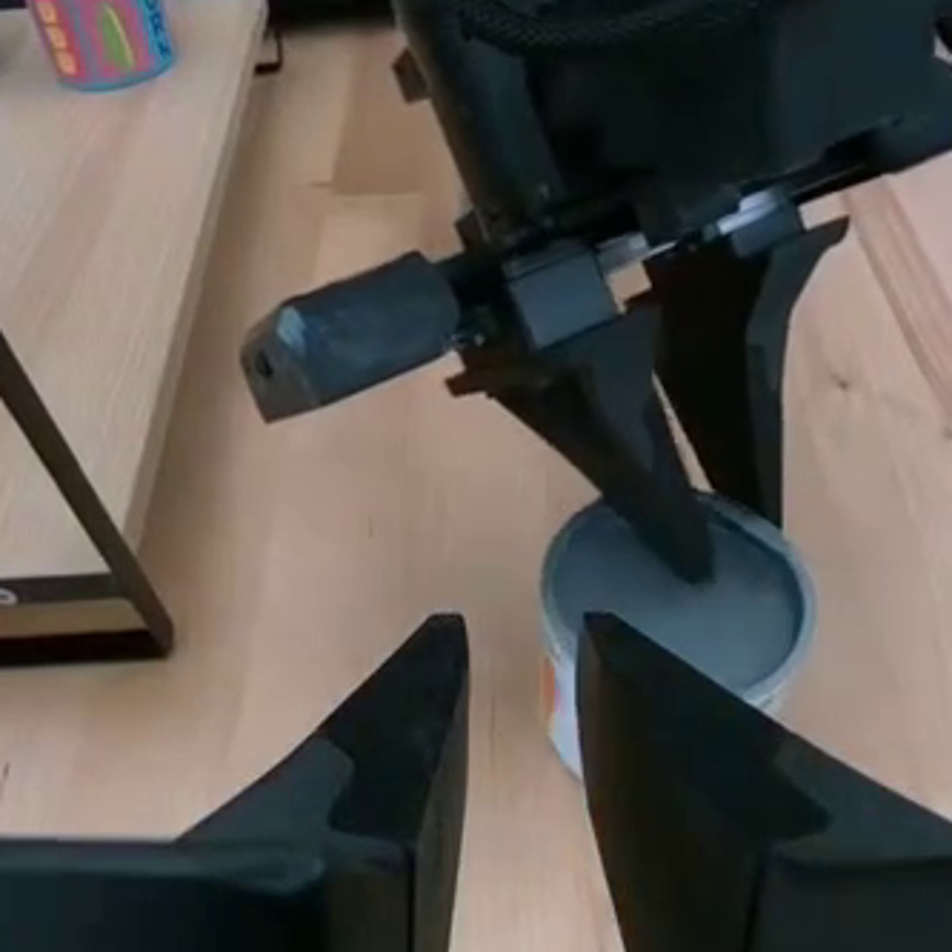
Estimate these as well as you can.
Please give the horizontal and the vertical move that line up the jaws with the teal can. Use cm.
I'd say 16.2 centimeters to the left and 11.3 centimeters up.
